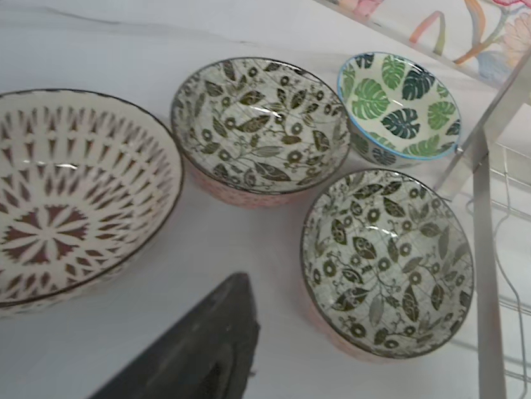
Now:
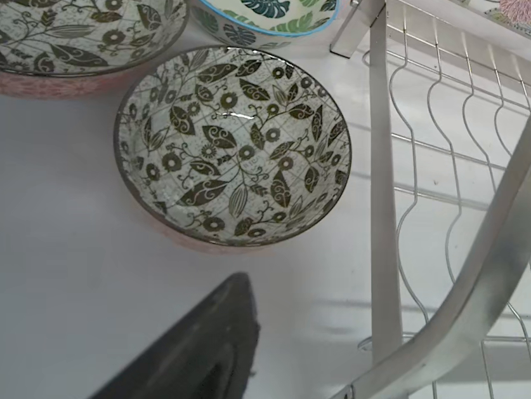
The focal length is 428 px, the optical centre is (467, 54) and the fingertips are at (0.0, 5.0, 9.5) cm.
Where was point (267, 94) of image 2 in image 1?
[403, 211]
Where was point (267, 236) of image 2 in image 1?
[402, 349]
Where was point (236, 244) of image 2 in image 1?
[378, 353]
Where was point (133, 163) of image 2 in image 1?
[308, 268]
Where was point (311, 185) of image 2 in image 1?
[437, 303]
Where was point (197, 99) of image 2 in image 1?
[351, 213]
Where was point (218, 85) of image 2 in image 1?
[367, 202]
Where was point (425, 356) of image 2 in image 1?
out of view
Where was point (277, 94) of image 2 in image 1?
[411, 212]
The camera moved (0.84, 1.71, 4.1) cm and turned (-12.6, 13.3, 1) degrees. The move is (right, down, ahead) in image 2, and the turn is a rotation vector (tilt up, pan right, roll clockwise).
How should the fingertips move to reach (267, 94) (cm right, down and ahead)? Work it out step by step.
In image 1: (403, 211)
Lens distortion: small
Corrected for the turn = (403, 211) rotated by (12.6, -13.3, -1) degrees = (304, 119)
Disparity in x = 304 - 267 = 37 px
Pixels from centre = 304 - 467 = -163 px
Depth = (focal length * move right - pixels from centre * move ahead) / disparity = (428 * 0.84 - (-163) * 4.1) / 37 = (359.52 - (-668.3)) / 37 = 1027.82 / 37 = 27.8 cm
Right of the camera: about -13.0 cm
Down from the camera: about 2.4 cm
Offset = (right, down, depth) - fingertips = (-13.0, 2.4, 27.8) - (0.0, 5.0, 9.5) = (-13.0, -2.6, 18.3) cm
Between the fingers? no
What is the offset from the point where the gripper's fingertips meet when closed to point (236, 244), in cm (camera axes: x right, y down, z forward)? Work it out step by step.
In image 1: (378, 353)
Lens distortion: small
Corrected for the turn = (378, 353) rotated by (12.6, -13.3, -1) degrees = (289, 247)
Disparity in x = 289 - 236 = 53 px
Pixels from centre = 289 - 467 = -178 px
Depth = (focal length * move right - pixels from centre * move ahead) / disparity = (428 * 0.84 - (-178) * 4.1) / 53 = (359.52 - (-729.8)) / 53 = 1089.32 / 53 = 20.6 cm
Right of the camera: about -11.1 cm
Down from the camera: about 8.6 cm
Offset = (right, down, depth) - fingertips = (-11.1, 8.6, 20.6) - (0.0, 5.0, 9.5) = (-11.1, 3.6, 11.1) cm
Between the fingers? no
